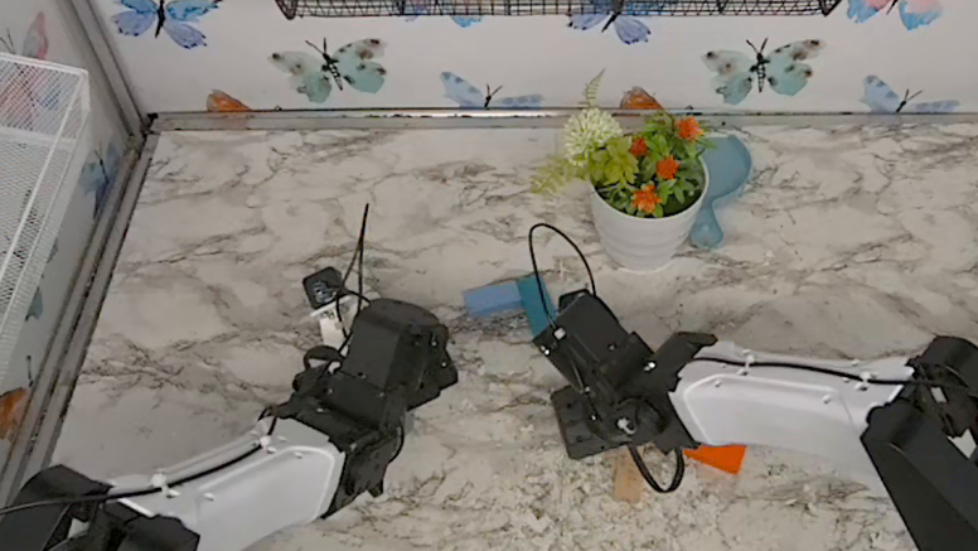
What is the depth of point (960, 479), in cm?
51.4
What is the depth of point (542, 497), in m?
0.92
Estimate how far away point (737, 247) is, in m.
1.11
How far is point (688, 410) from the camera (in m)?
0.67
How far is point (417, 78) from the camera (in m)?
1.24
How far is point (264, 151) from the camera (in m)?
1.21
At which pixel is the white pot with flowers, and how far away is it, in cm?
(649, 177), 98.9 cm
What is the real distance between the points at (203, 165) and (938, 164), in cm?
92.4
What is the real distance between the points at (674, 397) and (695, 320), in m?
0.38
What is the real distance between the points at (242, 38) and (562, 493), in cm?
68.4
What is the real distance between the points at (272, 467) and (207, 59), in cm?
75.1
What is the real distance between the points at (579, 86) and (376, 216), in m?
0.29
